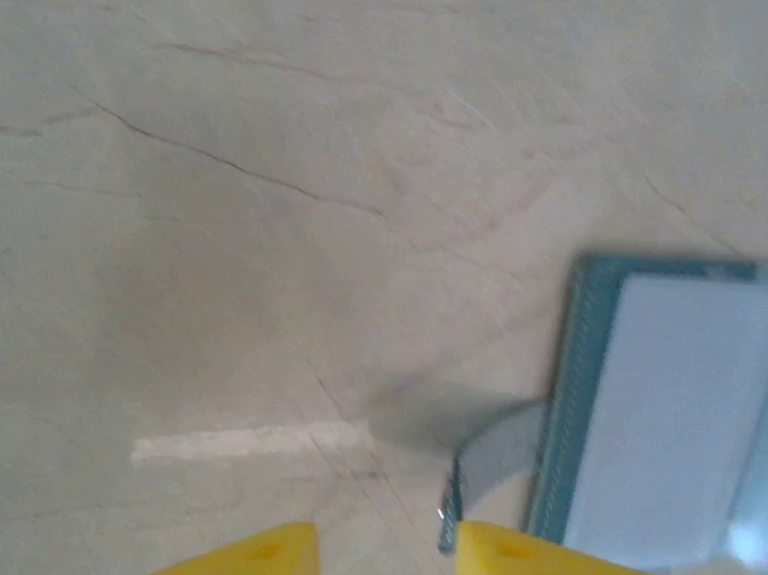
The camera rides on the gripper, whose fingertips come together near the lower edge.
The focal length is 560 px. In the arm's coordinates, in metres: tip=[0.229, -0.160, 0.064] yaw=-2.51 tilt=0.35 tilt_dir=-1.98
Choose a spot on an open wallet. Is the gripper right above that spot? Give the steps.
Open wallet: pixel (688, 410)
Spot straight below the gripper: (324, 430)
Error right in the picture ≈ 0.104 m
Error up in the picture ≈ -0.004 m
Picture right, in the arm's axes = (cos(yaw), sin(yaw)) = (cos(-2.51), sin(-2.51)) = (-0.807, -0.590)
Picture up, in the arm's axes = (-sin(yaw), cos(yaw)) = (0.590, -0.807)
Move = error right * picture right + error up * picture up = 0.104 * (-0.807, -0.590) + (-0.004) * (0.590, -0.807) = (-0.086, -0.058) m
Target = tip + move = (0.229, -0.160) + (-0.086, -0.058) = (0.143, -0.218) m
Length of the move = sqrt((-0.086)^2 + (-0.058)^2) = 0.104 m
Lined up (within 0.02 m)? 0.104 >= 0.02, so no
